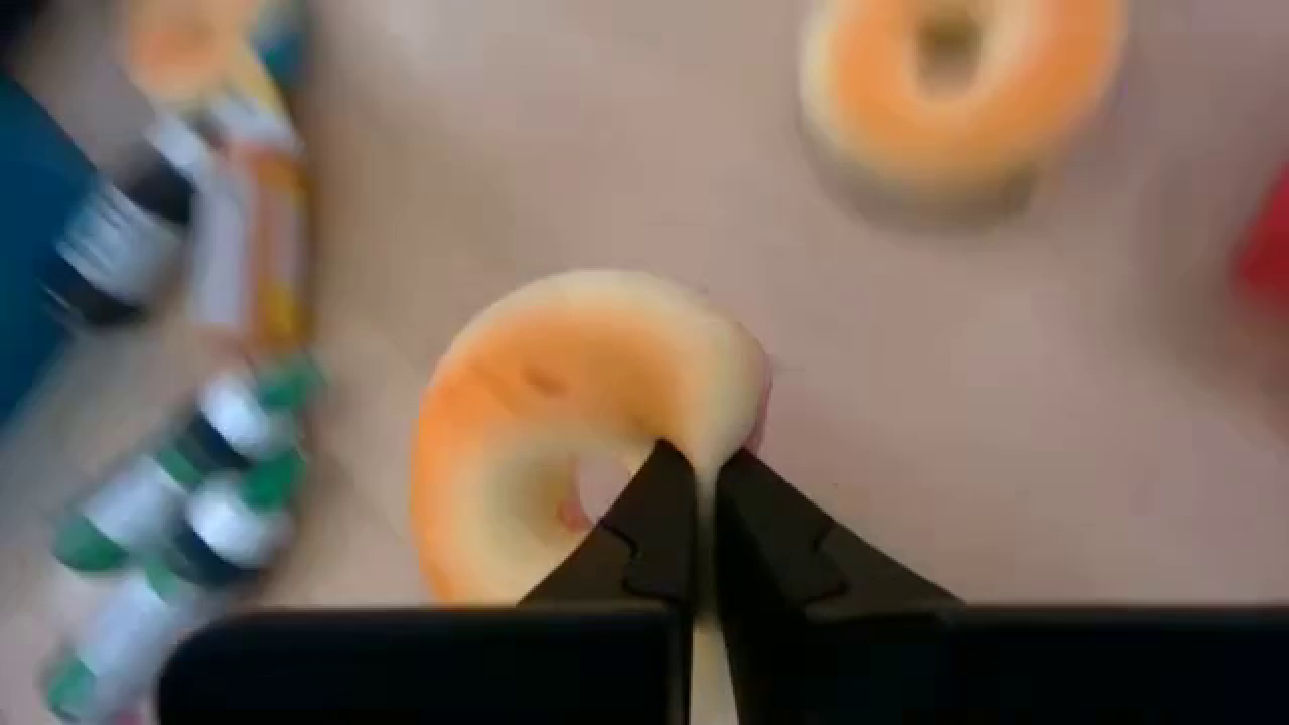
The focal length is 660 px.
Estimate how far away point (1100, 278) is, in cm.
17.6
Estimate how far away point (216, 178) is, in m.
0.254
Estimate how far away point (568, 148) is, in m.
0.237
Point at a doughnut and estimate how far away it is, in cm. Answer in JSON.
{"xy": [601, 365], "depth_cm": 11.2}
